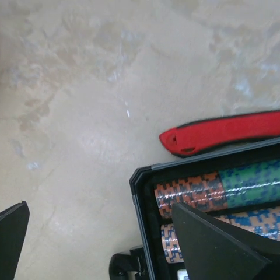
Prompt: how far in front of the tool tip is the chip rolls @ [232, 187], along the approach
Answer in meters. Just the number.
Response: 0.067

Prompt: What left-right shift would put the TCP in line with the chip rolls @ [232, 187]? Answer in meters. Just the number. Count left as positive.
Response: -0.127

